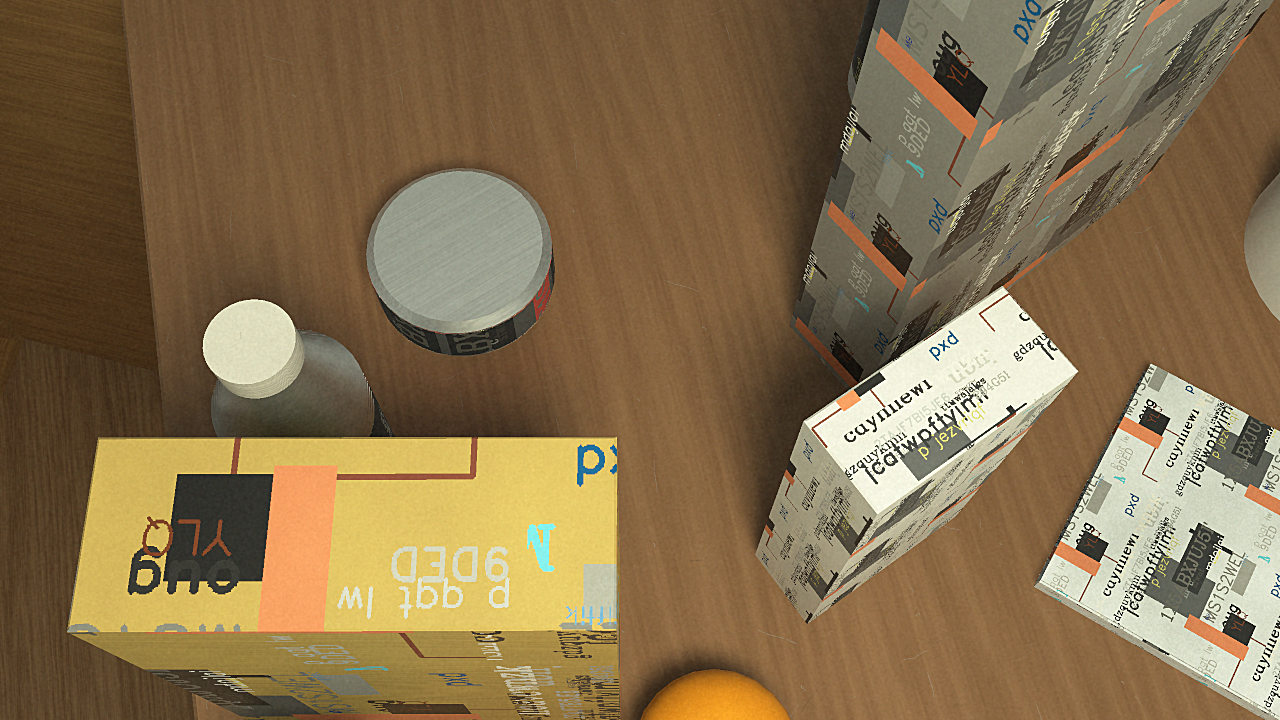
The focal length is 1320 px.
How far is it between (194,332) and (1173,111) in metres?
0.45

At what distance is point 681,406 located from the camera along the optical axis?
0.61 meters

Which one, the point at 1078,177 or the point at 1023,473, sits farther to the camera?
the point at 1023,473

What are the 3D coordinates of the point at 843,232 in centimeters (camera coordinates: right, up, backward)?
(8.0, 5.0, -51.7)

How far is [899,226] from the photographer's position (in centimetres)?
47.6

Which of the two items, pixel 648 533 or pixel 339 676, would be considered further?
pixel 648 533

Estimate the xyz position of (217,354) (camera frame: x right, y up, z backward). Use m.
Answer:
(-0.137, 0.002, -0.427)

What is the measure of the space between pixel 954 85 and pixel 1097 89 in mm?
78

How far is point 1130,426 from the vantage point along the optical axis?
23.55 inches

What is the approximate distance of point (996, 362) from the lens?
1.409 feet

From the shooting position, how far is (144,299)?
4.560 feet

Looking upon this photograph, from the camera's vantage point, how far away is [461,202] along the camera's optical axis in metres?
0.61

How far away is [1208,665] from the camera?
1.829 feet

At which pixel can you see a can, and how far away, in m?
(461, 261), 0.599 m

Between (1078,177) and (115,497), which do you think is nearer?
(115,497)

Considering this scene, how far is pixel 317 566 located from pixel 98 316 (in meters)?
1.22

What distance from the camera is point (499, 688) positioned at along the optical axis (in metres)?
0.47

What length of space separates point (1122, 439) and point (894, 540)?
15.1 cm
